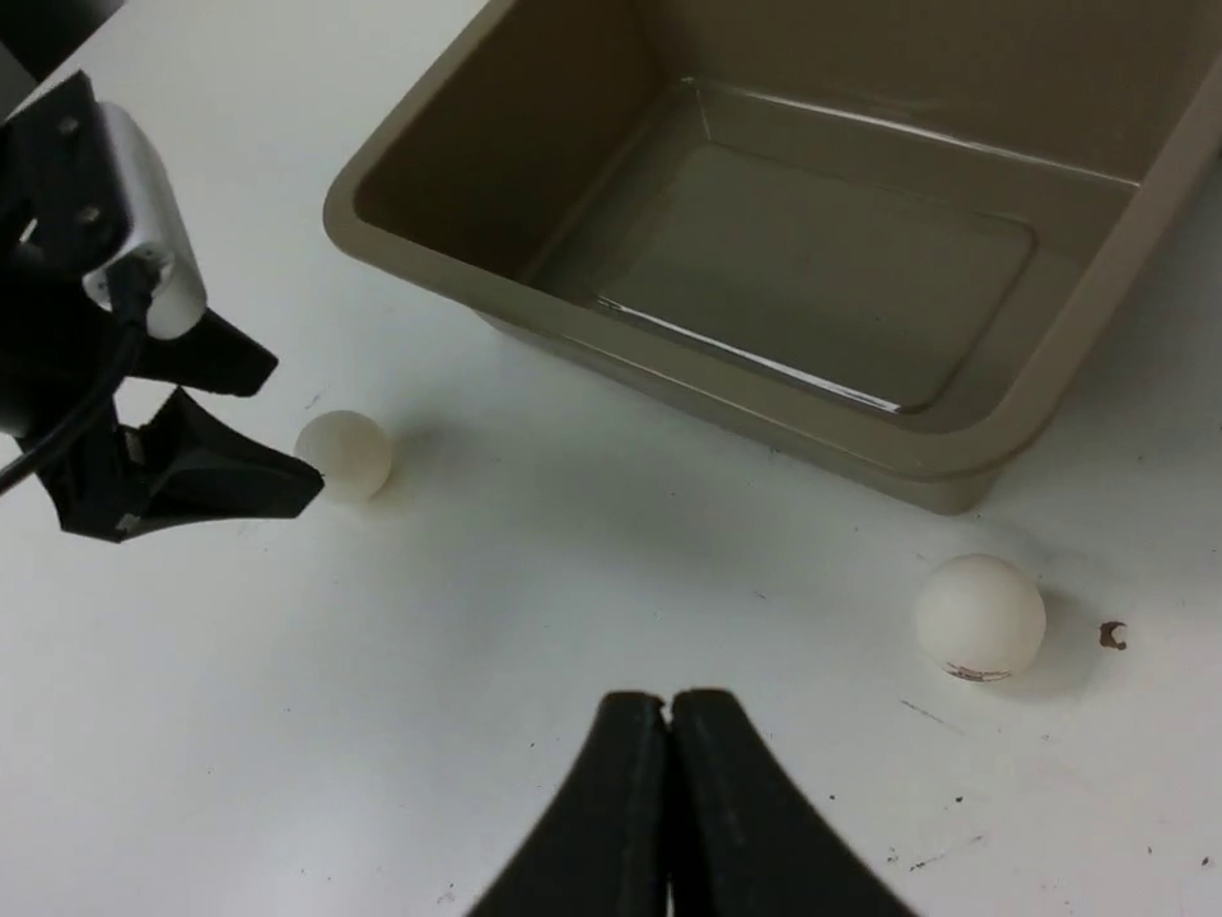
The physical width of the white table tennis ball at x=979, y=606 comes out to 3.9 centimetres.
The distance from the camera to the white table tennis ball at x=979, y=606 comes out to 35.6 centimetres.
